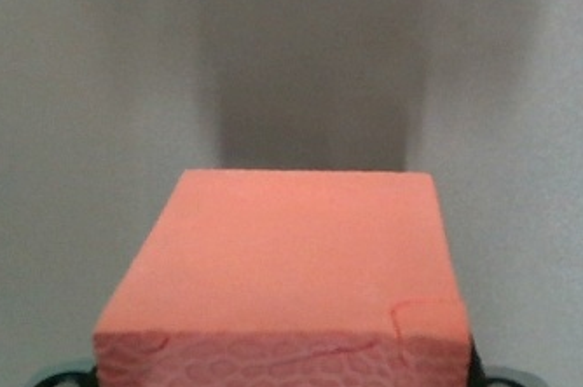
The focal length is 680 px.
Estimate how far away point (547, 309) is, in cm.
21.5
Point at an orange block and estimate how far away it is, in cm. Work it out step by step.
Location: (281, 335)
Opposite edges: (95, 338), (470, 338)
Span in the image = 470 - 95 = 375 px
Actual span: about 6.0 cm
Distance = focal length * actual span / span in the image = 680 * 6.0 / 375 = 10.9 cm
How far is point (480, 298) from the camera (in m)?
0.220
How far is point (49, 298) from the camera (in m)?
0.263
